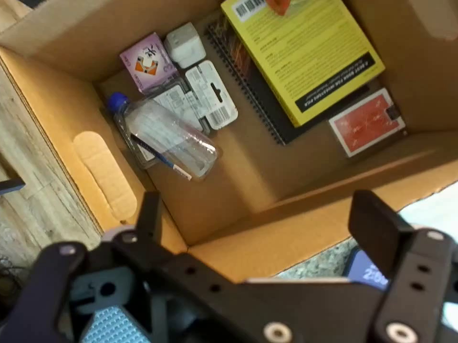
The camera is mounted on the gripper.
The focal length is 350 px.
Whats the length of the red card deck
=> In the real world, the longest dimension of the red card deck is about 9.4 cm.
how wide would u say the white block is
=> The white block has a width of 5.0 cm.
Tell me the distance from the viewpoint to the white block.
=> Seen from the camera, the white block lies at a depth of 49.4 cm.
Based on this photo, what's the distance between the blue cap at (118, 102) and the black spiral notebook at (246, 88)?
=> The straight-line distance between the blue cap and the black spiral notebook is 19.5 cm.
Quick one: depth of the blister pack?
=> The blister pack appears at a camera distance of 53.1 cm.
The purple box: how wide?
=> In reality, the purple box is 6.1 cm wide.
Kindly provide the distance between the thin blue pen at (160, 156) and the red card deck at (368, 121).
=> The distance from the thin blue pen to the red card deck is 31.5 cm.
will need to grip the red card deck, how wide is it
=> The true width of the red card deck is 6.7 cm.
